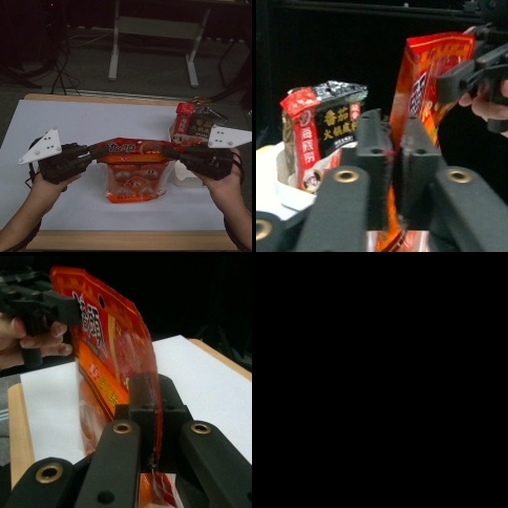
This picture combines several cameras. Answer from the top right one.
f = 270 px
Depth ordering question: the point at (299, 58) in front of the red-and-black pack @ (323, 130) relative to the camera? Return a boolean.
False
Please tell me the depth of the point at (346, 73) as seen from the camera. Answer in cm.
Depth: 124.5cm.
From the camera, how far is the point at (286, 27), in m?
The point at (286, 27) sits about 1.344m away.
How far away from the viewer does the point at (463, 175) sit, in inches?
Approximately 3.0in.
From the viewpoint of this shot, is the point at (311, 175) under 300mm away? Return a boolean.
False
